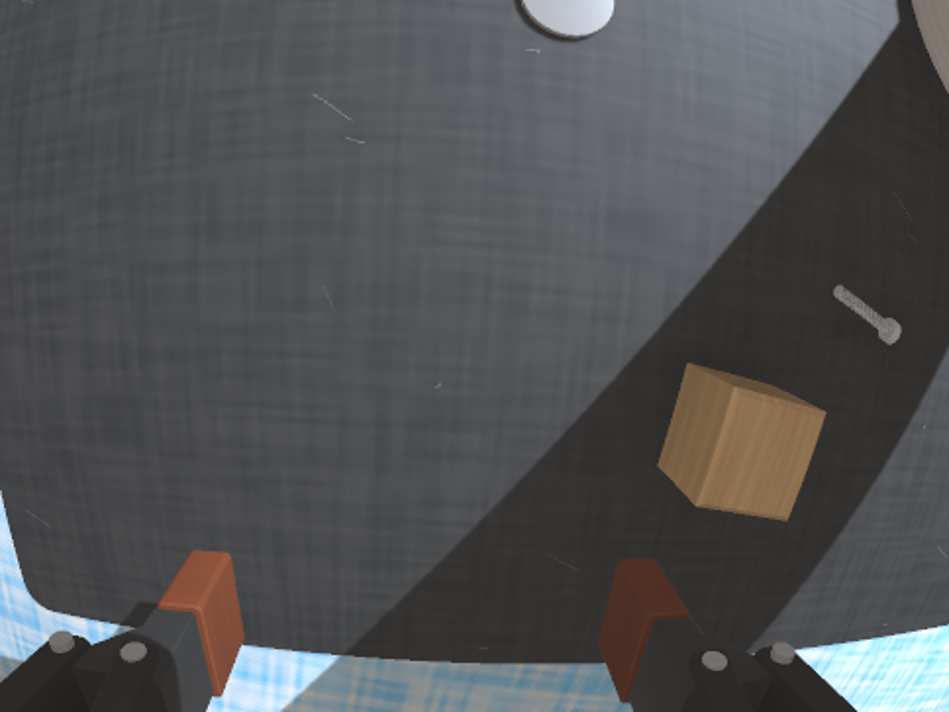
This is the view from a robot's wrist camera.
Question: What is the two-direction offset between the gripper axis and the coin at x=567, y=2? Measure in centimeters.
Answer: Right: 3.6 centimeters, up: 14.0 centimeters

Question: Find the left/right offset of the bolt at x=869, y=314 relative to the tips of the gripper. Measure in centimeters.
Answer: Right: 13.1 centimeters

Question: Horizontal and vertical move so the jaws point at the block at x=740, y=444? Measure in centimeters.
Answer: Right: 7.2 centimeters, up: 3.4 centimeters

